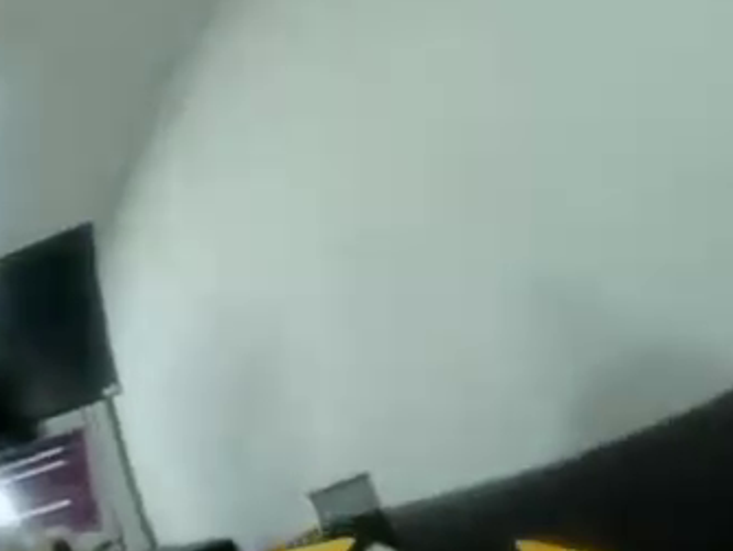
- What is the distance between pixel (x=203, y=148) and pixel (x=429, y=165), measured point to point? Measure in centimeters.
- 89.5 centimeters
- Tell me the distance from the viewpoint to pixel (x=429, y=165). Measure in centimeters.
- 76.6 centimeters
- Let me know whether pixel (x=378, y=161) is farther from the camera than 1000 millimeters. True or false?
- False
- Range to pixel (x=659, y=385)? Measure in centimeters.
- 50.3 centimeters
